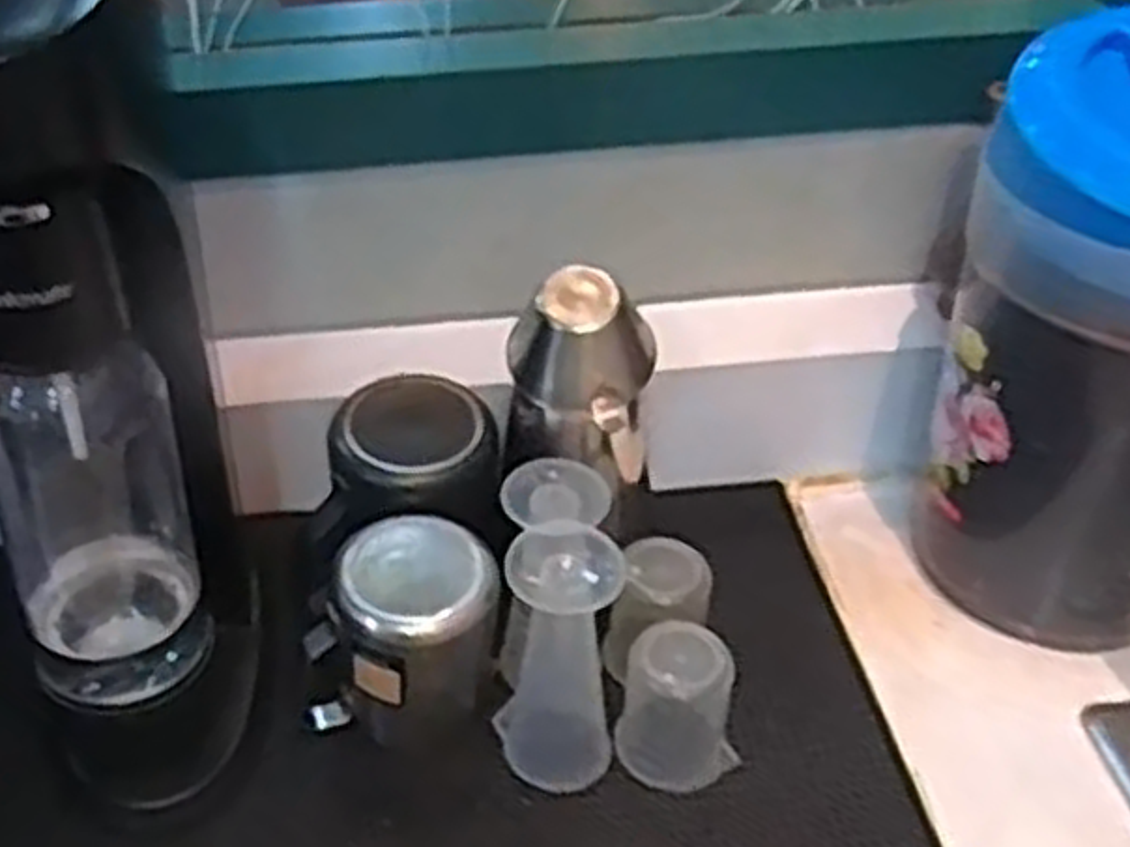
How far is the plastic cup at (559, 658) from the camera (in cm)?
61.3
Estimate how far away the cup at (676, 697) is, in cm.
61.9
